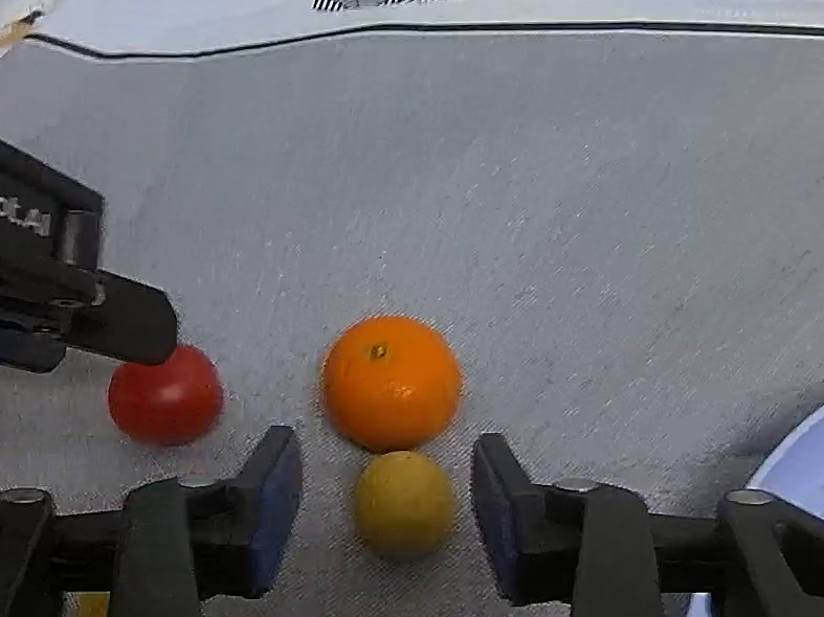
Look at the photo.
(1) After swapping the red tomato seen at [164, 406] with the smaller yellow fruit seen at [403, 496], is the red tomato seen at [164, 406] on the left or right side of the smaller yellow fruit seen at [403, 496], as seen by the camera?
Solution: right
(2) To avoid crossing, the arm entering from the image's left edge should take which object, the red tomato seen at [164, 406] or the smaller yellow fruit seen at [403, 496]?
Solution: the red tomato
